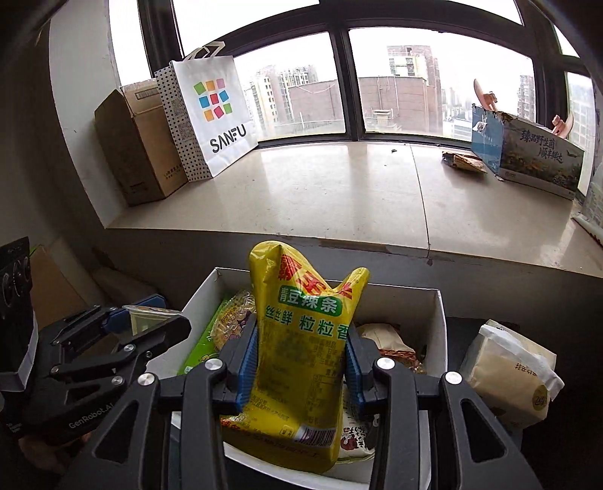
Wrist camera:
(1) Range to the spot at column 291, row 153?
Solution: Roughly 25 inches.
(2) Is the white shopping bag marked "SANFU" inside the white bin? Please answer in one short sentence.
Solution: No, the bag marked "SANFU" is standing on the window ledge.
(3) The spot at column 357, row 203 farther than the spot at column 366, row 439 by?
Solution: Roughly 7 inches.
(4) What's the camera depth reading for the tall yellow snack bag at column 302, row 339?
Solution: Roughly 4 inches.
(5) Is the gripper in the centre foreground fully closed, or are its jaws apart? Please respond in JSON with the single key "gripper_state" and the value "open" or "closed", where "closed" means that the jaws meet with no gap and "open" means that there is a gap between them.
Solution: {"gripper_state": "open"}
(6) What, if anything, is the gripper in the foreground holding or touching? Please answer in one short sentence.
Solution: The gripper is holding a yellow plastic package with green and red printing.
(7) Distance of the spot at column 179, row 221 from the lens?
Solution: Roughly 17 inches.
